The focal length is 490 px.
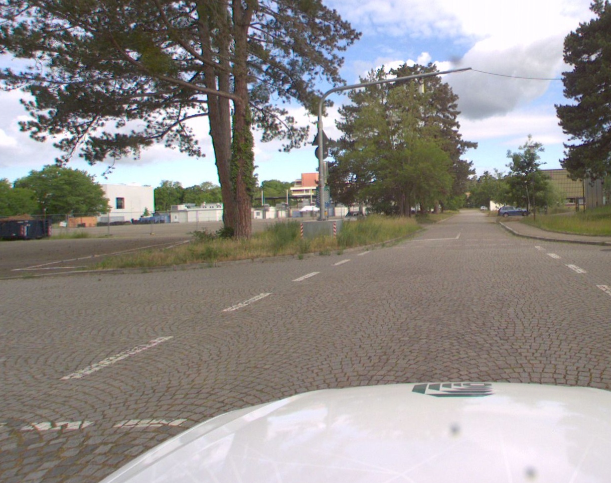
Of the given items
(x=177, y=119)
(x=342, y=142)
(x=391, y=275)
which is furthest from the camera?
(x=342, y=142)

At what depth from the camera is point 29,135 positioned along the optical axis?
22.0m

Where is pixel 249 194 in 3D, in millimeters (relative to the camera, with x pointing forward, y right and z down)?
(21136, -2004, -1925)

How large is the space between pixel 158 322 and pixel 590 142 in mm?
34180

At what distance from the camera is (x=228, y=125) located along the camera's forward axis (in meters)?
22.9

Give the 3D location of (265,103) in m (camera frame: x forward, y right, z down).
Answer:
(26.52, -1.82, -7.14)

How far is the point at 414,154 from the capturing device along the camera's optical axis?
154 ft

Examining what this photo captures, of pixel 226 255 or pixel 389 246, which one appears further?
pixel 389 246

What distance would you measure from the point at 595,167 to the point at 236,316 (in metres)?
29.0

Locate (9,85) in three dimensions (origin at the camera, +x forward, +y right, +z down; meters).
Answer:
(16.92, -8.19, -4.60)

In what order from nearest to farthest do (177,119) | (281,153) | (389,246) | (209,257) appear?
(209,257) < (389,246) < (177,119) < (281,153)

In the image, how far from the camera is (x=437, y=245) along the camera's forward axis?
60.3 feet

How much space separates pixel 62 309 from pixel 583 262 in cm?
1064

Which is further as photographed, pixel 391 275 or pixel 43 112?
pixel 43 112

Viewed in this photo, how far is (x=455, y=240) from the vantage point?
21.0 meters

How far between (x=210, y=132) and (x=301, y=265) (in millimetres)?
9445

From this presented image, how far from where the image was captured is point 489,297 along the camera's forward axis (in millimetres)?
7365

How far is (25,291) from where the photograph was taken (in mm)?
13137

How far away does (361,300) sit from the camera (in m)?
8.12

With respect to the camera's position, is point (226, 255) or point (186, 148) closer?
point (226, 255)

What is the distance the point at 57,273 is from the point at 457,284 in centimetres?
1216

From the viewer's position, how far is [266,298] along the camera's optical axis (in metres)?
9.43

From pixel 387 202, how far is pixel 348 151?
786 cm
